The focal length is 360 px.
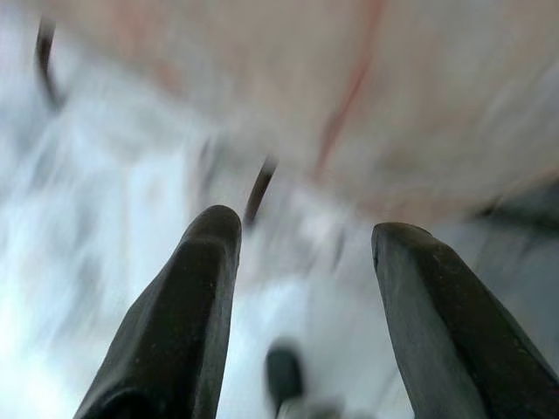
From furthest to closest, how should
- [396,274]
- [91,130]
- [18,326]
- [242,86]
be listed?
[91,130]
[18,326]
[242,86]
[396,274]

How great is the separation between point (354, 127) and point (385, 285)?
21.9cm

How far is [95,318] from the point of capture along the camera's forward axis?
0.65 meters

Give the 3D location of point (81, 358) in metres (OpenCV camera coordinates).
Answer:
(-0.361, 0.268, 0.633)

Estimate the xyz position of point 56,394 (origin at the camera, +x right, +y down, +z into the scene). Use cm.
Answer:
(-39.7, 32.7, 61.9)

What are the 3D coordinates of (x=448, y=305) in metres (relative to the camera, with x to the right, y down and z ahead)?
(0.030, 0.017, 0.063)

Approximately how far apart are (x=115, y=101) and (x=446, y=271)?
0.87m

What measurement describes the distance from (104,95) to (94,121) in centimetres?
6.7

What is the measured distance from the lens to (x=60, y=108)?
0.79m

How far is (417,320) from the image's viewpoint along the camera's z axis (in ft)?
0.23

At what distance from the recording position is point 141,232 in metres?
0.70

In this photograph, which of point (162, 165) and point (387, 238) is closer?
point (387, 238)

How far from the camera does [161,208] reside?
716mm

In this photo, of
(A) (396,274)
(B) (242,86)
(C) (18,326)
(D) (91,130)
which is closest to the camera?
(A) (396,274)

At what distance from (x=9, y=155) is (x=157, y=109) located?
32.7 cm

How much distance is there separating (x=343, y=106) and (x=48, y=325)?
2.191 ft

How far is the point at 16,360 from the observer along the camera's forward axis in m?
0.63

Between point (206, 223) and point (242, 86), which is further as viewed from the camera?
point (242, 86)

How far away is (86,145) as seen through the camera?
2.518 feet

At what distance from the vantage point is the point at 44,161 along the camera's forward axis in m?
0.75

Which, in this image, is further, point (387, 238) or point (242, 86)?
point (242, 86)

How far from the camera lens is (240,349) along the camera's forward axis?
0.65 m
